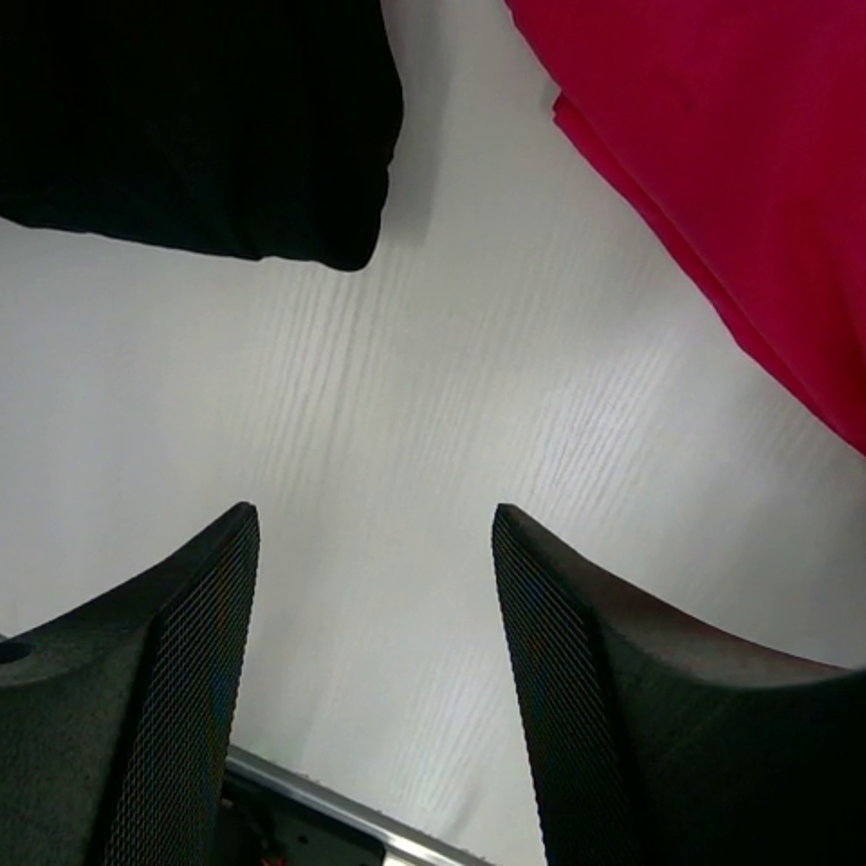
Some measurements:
Is the crimson cloth @ [782, 136] beyond where the jaws end up after a 80 mm advance along their pointing direction? Write 1 for yes and 0 for no.
1
If you want to line up with the crimson cloth @ [782, 136], is it a left or a right move? Answer in a sentence.
In this image, the crimson cloth @ [782, 136] sits on the gripper's right.
